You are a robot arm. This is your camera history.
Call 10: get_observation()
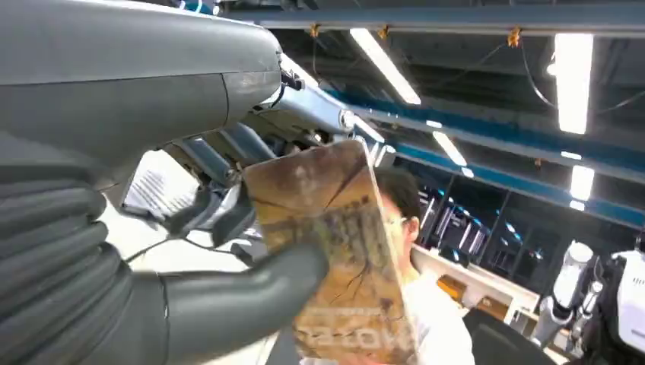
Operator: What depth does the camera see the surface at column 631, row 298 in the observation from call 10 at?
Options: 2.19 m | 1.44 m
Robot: 1.44 m
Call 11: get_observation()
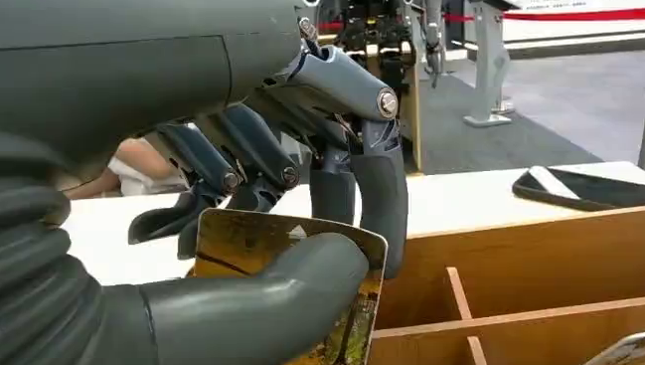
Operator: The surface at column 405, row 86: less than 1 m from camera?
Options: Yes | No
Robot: No
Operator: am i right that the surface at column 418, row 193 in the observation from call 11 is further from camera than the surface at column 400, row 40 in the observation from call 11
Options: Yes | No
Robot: No
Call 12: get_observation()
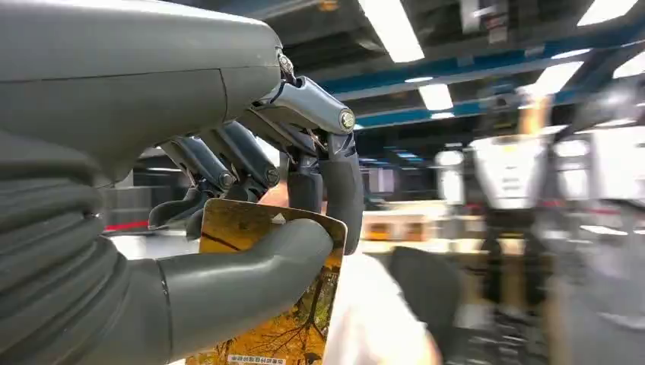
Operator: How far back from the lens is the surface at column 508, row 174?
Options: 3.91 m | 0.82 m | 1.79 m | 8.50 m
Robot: 1.79 m
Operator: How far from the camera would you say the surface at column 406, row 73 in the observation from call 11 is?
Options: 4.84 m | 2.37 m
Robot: 2.37 m
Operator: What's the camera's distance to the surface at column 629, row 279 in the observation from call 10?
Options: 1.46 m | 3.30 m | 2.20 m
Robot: 1.46 m
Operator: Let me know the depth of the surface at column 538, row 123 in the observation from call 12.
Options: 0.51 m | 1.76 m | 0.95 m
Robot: 1.76 m
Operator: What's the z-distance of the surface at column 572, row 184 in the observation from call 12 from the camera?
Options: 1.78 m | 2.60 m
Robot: 1.78 m
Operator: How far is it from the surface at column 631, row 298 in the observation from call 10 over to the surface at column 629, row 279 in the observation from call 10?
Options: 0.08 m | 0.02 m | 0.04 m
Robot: 0.08 m
